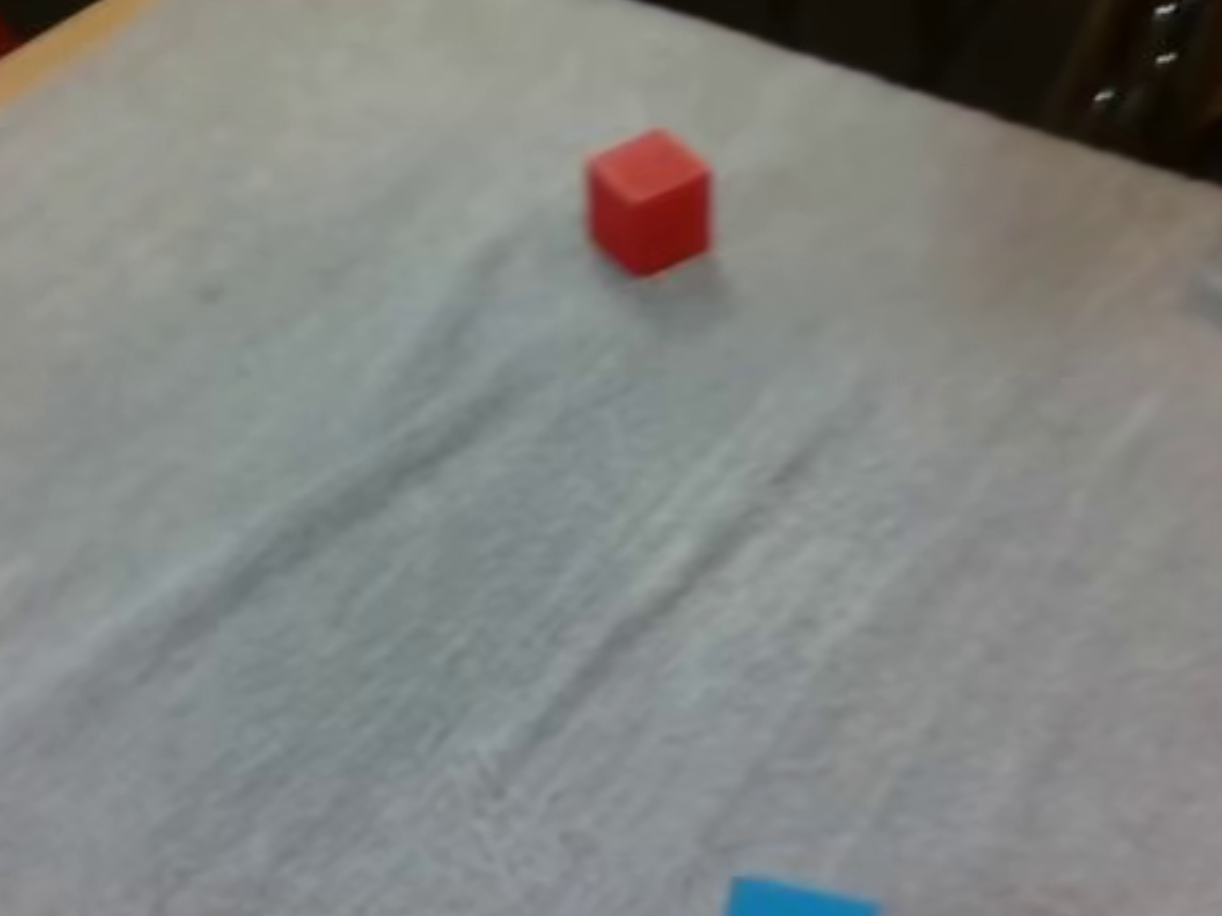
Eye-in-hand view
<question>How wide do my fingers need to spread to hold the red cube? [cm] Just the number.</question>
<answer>4.2</answer>
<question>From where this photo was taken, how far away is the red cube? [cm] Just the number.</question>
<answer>48.9</answer>
